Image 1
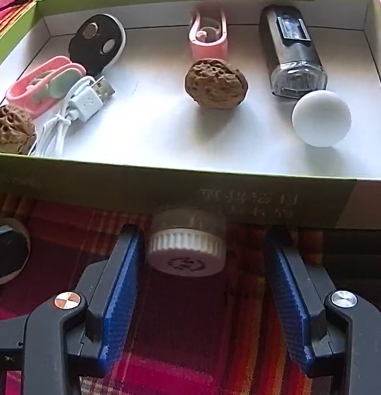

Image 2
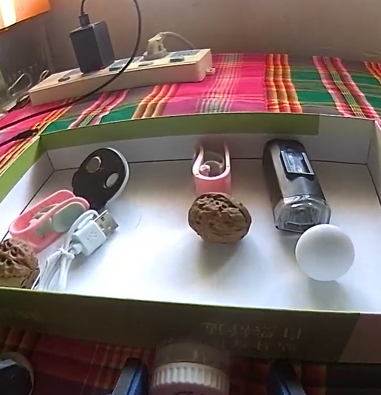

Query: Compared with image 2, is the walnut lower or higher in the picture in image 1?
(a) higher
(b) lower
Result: (a) higher
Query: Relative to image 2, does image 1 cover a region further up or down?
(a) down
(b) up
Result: (a) down
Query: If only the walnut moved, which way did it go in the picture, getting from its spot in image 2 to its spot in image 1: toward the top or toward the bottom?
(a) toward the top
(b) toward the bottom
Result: (a) toward the top
